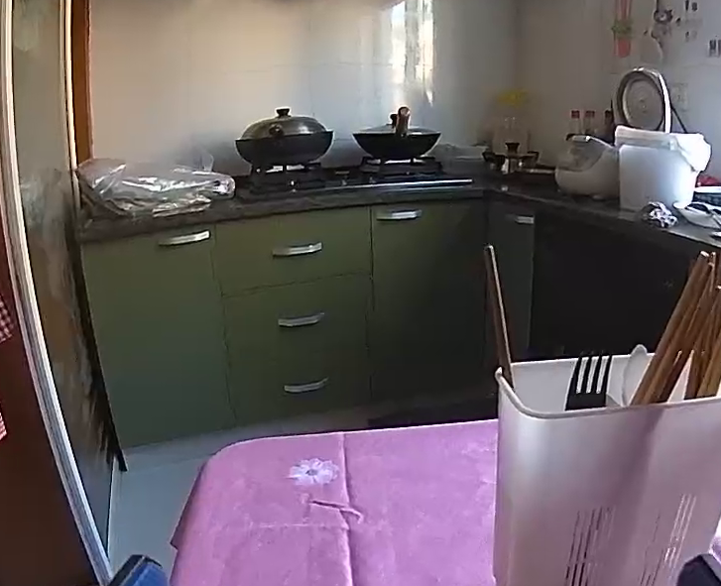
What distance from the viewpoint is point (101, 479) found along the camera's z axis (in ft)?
5.095

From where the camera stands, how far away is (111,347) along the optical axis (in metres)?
1.733

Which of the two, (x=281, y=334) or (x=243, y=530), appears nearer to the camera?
(x=243, y=530)

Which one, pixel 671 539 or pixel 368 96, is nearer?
pixel 671 539

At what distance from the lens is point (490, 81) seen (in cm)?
246.9

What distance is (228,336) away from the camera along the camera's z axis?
183.5 centimetres

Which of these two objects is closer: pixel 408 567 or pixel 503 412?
pixel 503 412

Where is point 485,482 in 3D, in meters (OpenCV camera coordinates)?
(0.104, 0.157, 0.485)

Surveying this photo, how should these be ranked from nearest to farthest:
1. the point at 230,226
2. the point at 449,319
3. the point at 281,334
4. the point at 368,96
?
the point at 230,226 → the point at 281,334 → the point at 449,319 → the point at 368,96

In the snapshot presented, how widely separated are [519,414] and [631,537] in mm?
111

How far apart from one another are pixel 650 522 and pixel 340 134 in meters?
2.154

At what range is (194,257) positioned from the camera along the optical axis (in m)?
1.737

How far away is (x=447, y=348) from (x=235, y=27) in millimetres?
1417

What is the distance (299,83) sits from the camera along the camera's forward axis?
221.3 centimetres

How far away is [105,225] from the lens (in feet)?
5.433

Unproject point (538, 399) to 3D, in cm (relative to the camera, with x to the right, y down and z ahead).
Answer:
(10.0, 5.8, 32.9)

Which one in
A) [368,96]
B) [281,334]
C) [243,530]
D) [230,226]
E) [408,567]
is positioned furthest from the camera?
[368,96]

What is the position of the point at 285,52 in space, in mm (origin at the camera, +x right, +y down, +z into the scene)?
(-295, -916, 2175)

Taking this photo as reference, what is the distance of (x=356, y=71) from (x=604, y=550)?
2230 millimetres

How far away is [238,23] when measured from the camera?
2.096 m

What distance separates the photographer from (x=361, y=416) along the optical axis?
2.047 meters

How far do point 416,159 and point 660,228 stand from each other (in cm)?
110.1

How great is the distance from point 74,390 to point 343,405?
0.913 meters
